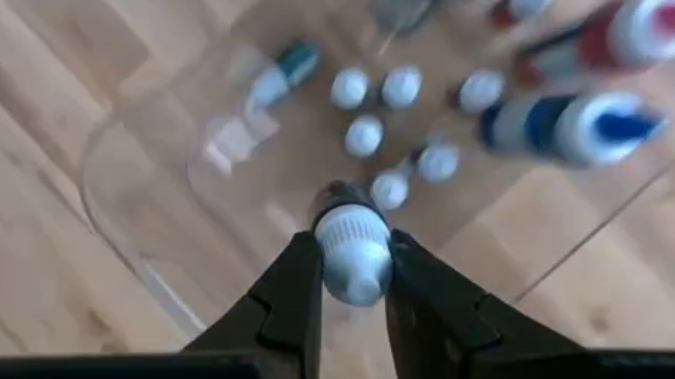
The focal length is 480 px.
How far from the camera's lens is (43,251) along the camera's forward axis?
280 mm

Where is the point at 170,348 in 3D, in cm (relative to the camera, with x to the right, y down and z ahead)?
(-10.2, 9.7, 29.1)

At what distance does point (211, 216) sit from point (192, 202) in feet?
0.046

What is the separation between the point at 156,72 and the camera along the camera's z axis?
0.905 ft

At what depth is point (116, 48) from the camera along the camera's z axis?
10.73 inches

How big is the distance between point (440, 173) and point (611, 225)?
0.135 metres

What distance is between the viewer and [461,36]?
0.949ft

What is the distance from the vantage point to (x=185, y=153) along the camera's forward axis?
0.282m

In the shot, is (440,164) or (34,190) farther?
(34,190)

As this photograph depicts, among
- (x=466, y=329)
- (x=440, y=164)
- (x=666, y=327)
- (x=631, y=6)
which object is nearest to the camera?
(x=466, y=329)

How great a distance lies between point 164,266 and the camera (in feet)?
0.940

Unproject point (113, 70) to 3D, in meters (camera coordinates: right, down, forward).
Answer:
(-0.132, -0.070, 0.273)

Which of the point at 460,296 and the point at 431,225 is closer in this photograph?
the point at 460,296

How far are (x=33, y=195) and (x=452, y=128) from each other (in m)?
0.255

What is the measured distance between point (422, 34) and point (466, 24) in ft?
0.088

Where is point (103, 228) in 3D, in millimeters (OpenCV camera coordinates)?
(-141, 23, 281)

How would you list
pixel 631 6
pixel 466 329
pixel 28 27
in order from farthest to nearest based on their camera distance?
pixel 28 27 > pixel 631 6 > pixel 466 329

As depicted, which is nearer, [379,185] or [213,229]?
[379,185]

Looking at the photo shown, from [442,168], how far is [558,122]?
58 mm

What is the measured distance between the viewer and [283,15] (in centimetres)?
27.9

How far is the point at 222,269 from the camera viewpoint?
29.0cm

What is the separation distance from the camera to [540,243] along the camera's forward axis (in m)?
0.306

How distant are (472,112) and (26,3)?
0.894ft
